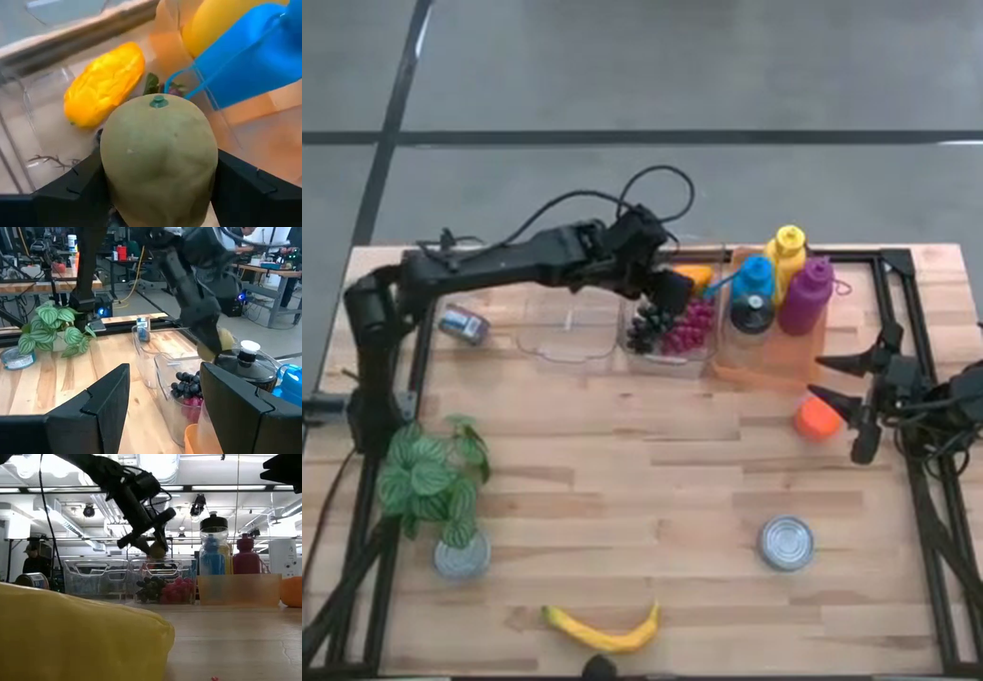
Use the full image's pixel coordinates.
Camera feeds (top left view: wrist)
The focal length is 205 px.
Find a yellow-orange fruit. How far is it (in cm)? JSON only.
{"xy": [104, 82], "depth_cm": 19.8}
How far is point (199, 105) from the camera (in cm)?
21.3
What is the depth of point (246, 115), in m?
0.31
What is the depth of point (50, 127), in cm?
22.0
